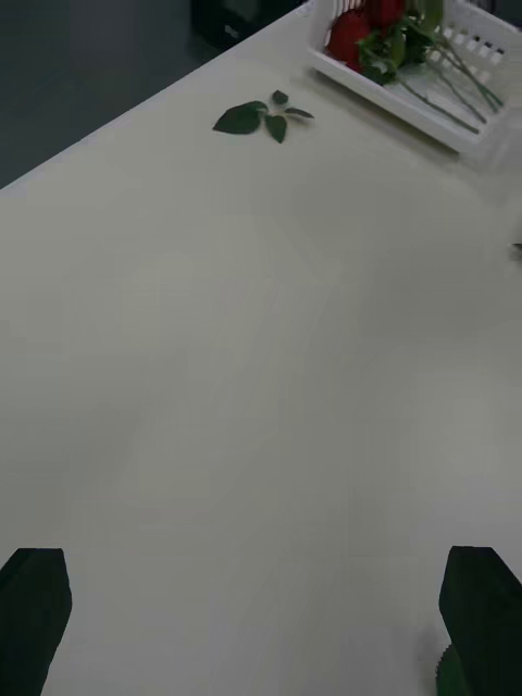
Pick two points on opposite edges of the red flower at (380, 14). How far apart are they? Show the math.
Physical size ≈ 6.2 cm
Opposite edges: (367, 14), (404, 14)
Size in the image = 404 - 367 = 37 px
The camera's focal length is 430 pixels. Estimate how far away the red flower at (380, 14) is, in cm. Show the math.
Distance = focal length × physical size / size in the image = 430 × 6.2 / 37 = 72.1 cm
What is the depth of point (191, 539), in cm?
33.5
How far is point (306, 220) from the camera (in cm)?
54.6
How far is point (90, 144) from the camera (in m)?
0.53
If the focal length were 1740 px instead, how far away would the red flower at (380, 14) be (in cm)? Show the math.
Distance = focal length × physical size / size in the image = 1740 × 6.2 / 37 = 291.6 cm
